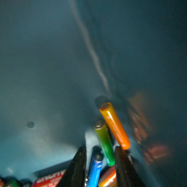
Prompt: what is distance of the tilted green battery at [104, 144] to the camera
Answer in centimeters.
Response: It's about 8.7 centimeters away.

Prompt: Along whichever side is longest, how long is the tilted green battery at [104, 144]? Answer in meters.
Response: 0.041 meters, roughly.

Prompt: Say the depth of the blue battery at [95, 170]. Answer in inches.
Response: Maybe 3.8 inches.

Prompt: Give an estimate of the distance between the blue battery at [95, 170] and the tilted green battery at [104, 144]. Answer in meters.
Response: Somewhere around 0.029 meters.

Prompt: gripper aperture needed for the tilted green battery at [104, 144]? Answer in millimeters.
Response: Something like 10 millimeters.

